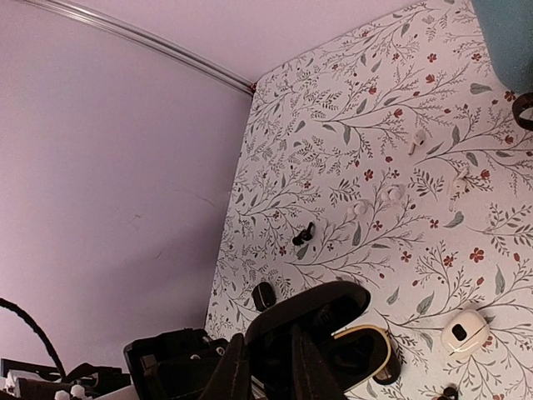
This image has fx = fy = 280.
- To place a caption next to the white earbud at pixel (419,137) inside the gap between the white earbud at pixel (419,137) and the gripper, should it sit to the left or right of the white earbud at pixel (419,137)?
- left
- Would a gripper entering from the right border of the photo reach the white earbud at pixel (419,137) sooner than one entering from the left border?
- yes
